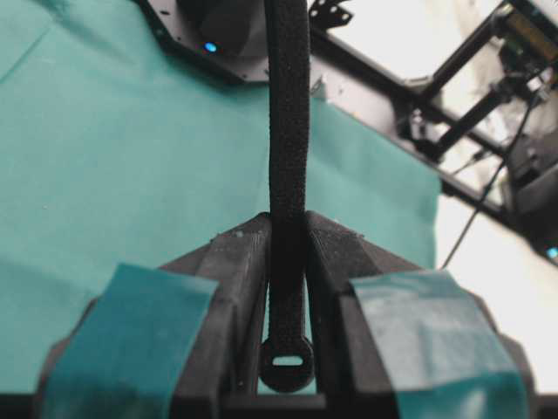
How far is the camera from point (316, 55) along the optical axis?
794mm

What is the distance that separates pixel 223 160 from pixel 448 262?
0.291 meters

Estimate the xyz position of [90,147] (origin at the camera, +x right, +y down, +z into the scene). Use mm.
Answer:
(-150, -48, 465)

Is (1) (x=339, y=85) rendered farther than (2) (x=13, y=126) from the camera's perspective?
Yes

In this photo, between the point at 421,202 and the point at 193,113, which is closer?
the point at 193,113

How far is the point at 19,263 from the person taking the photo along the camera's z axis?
0.378 m

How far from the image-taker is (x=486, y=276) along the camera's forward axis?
0.679 meters

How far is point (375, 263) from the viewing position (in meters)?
0.102

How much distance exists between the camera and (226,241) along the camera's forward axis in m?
0.117

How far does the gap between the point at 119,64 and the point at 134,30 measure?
6.1 centimetres

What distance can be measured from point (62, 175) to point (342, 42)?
1.694ft

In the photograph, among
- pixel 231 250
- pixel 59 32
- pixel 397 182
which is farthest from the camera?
pixel 397 182

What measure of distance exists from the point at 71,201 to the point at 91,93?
0.122 m

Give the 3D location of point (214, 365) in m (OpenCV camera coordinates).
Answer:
(-0.007, 0.020, 0.069)

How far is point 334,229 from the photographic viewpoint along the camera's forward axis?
0.412 feet

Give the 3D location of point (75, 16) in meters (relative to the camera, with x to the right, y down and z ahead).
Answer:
(-0.190, -0.186, 0.543)

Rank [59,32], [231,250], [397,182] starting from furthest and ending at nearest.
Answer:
[397,182]
[59,32]
[231,250]

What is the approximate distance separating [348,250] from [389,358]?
4.1 centimetres

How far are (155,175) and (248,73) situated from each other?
0.197 meters

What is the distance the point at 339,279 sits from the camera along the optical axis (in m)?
0.094

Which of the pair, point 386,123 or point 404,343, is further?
point 386,123

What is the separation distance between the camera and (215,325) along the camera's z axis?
0.251 feet

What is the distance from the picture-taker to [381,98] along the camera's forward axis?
2.696 ft
